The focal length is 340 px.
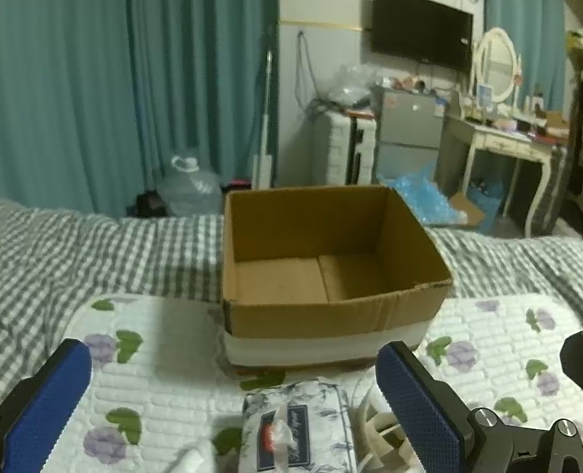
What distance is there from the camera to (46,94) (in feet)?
3.226

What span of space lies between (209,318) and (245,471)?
0.216 metres

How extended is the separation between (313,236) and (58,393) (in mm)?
406

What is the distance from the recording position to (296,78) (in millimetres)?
1965

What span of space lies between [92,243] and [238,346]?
341 millimetres

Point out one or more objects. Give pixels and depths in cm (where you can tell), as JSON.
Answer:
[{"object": "floral tissue pack", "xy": [299, 456], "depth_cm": 20.0}, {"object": "floral quilt", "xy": [135, 395], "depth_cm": 28.7}, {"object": "water jug", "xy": [188, 187]}]

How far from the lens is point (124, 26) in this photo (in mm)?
1591

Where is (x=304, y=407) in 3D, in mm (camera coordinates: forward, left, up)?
(233, -13, -126)

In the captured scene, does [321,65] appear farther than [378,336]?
Yes

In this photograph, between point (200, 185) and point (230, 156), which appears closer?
point (200, 185)

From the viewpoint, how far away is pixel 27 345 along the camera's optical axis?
296 mm

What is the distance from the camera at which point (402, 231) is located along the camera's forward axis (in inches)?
16.29

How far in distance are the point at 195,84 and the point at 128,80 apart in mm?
425

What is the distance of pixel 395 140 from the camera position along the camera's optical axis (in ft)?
5.841

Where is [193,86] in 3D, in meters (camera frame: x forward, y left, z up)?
(1.961, 0.590, 0.959)

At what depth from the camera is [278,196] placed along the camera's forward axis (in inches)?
16.65

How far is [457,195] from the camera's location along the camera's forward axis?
1.830 m

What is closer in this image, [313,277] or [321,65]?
[313,277]
